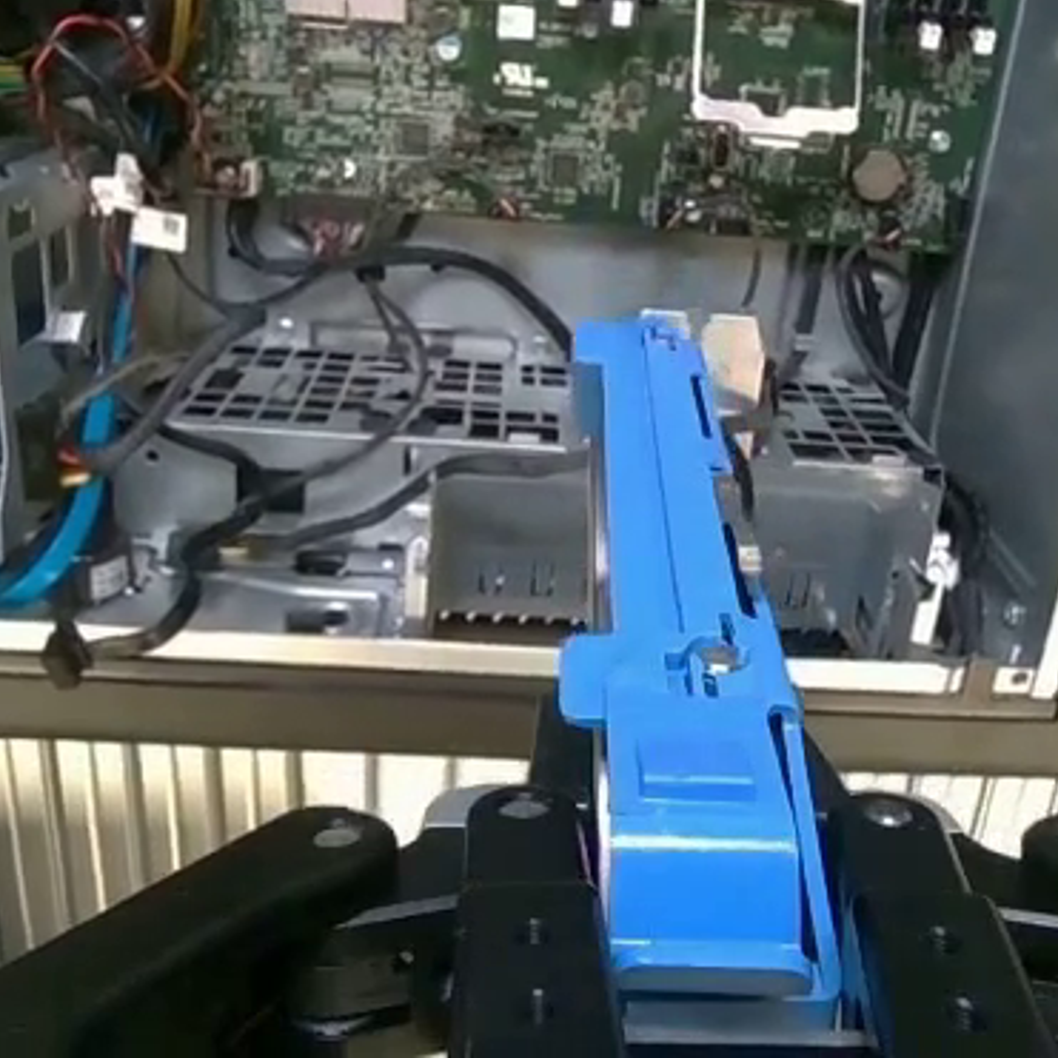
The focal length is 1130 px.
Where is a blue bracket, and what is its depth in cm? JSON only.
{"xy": [720, 894], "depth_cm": 10.3}
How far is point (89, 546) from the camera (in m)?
0.36
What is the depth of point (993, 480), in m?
0.43
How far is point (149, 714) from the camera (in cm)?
34.9
